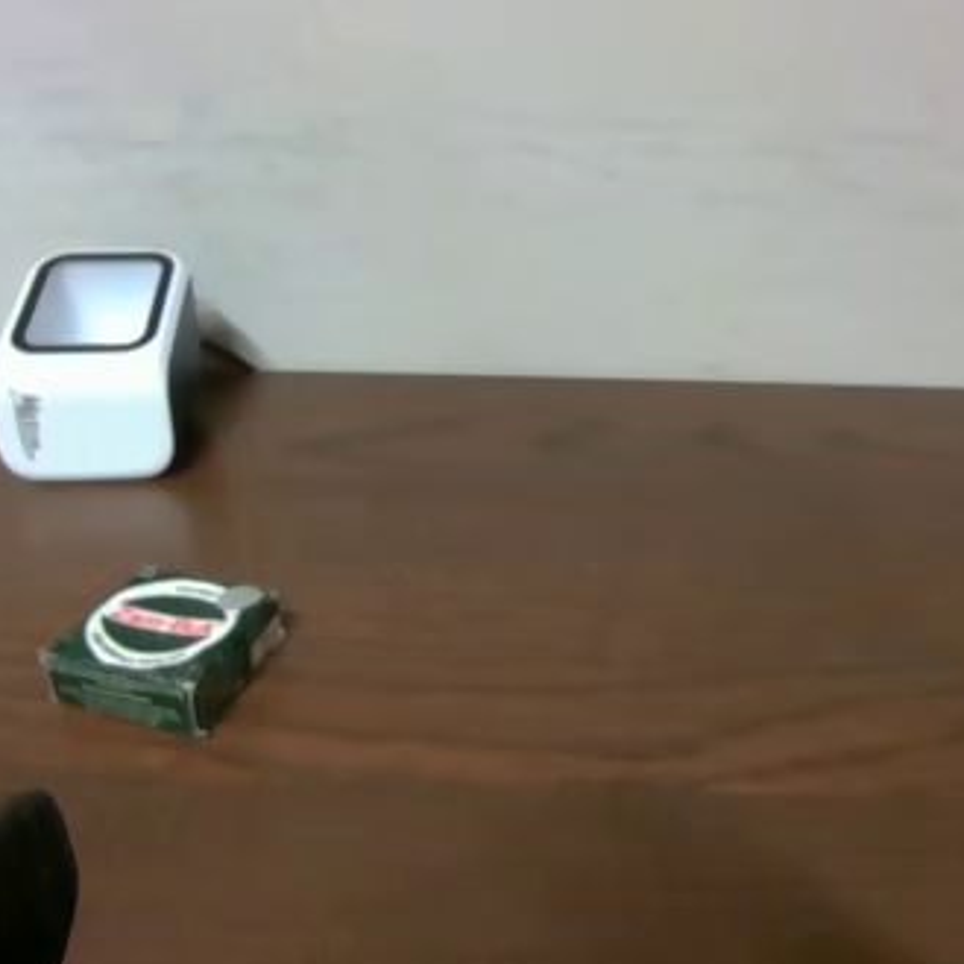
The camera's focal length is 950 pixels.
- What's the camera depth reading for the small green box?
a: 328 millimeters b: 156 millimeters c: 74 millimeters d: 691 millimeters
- a: 328 millimeters
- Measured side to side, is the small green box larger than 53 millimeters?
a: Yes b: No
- a: Yes
